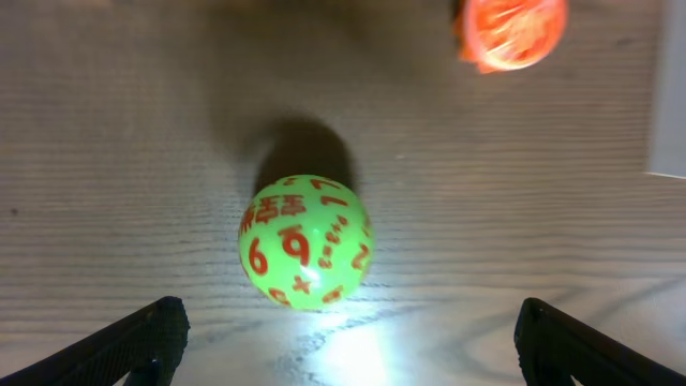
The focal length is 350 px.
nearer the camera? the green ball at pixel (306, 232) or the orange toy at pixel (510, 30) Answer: green ball
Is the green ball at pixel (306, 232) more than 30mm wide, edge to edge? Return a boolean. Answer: true
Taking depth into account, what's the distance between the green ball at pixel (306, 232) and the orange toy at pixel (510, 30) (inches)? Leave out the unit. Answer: 5.7
